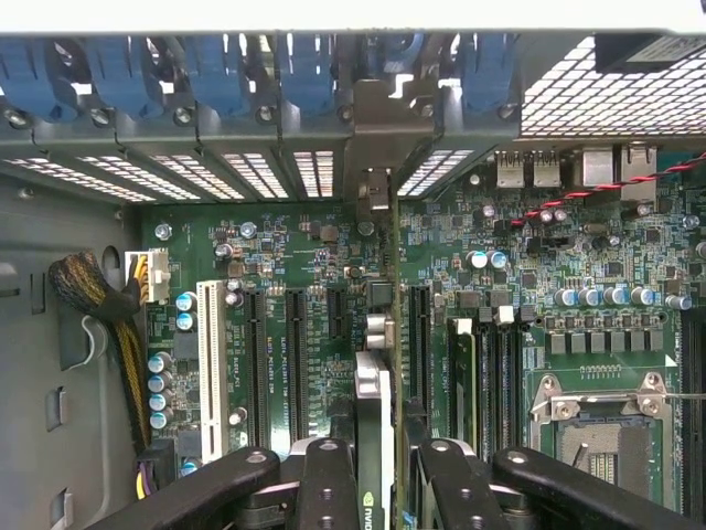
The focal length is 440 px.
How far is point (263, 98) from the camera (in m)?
0.105
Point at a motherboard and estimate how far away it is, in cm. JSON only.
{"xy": [541, 326], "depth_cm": 22.2}
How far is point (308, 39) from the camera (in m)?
0.089
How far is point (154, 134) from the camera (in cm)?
10.7
